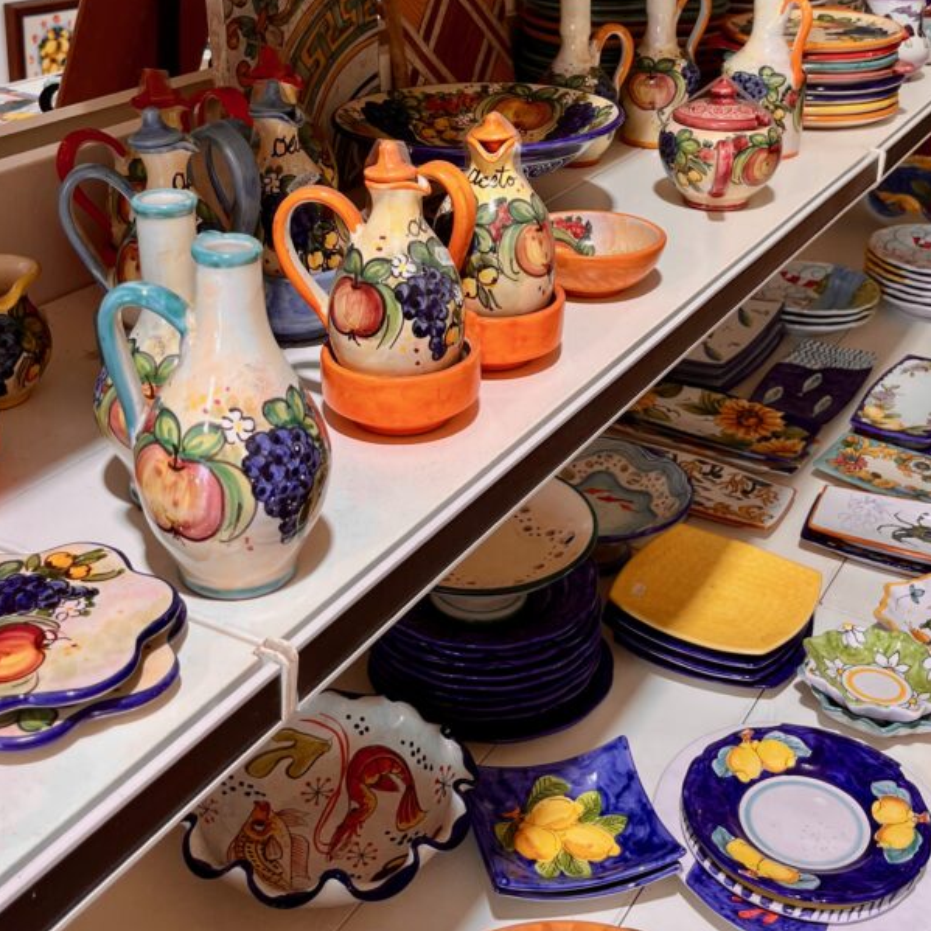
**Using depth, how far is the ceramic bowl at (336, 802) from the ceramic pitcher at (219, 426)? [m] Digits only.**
0.7

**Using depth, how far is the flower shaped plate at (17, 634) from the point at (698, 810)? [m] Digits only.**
0.8

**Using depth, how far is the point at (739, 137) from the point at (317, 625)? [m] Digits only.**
0.8

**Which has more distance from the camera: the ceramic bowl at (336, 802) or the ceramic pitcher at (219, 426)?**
ceramic bowl

